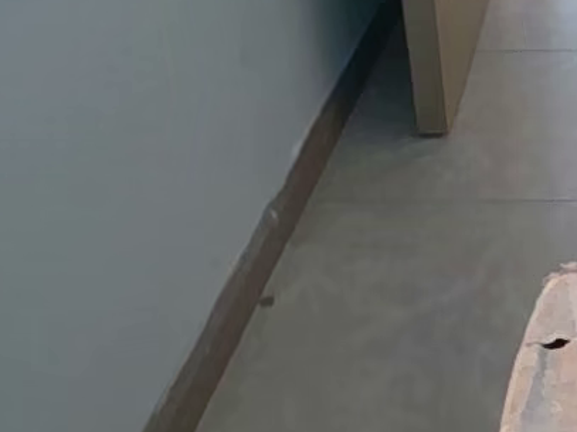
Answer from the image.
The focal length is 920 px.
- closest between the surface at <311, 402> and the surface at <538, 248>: the surface at <311, 402>
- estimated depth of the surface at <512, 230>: 1.38 m
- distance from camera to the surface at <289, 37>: 1.52 m
